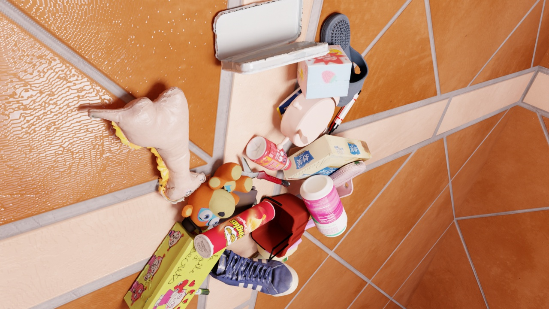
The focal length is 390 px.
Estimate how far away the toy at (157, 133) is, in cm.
70.3
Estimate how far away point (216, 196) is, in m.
0.798
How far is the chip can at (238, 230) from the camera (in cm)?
88.7
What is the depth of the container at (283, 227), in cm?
103.4
